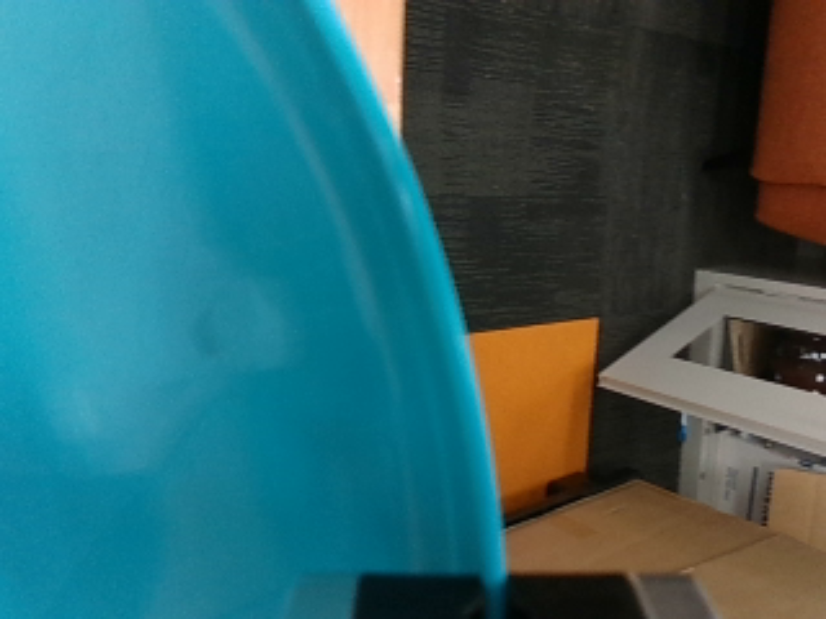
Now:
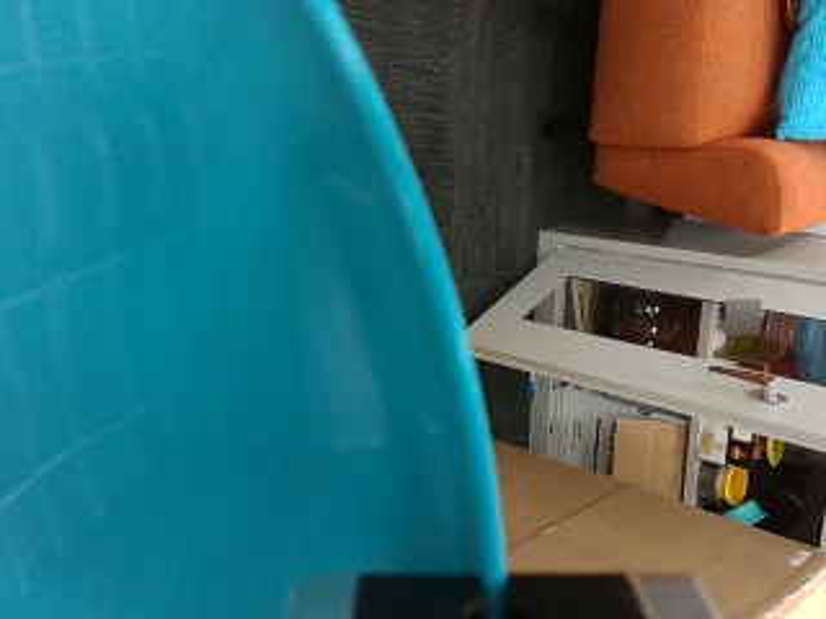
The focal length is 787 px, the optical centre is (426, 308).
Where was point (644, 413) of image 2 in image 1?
[805, 465]
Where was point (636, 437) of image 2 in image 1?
[795, 489]
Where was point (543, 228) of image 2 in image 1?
[700, 266]
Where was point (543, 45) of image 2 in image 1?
[706, 84]
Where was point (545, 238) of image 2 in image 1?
[703, 277]
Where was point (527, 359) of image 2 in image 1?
[676, 398]
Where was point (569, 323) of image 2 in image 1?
[726, 365]
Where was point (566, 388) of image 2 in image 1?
[721, 434]
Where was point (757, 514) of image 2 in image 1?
out of view
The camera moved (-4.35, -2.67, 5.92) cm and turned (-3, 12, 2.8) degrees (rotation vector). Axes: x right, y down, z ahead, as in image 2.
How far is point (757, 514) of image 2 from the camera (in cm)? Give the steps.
Same point in image 1: out of view, so can't triangulate
Depth ≈ 177.8 cm
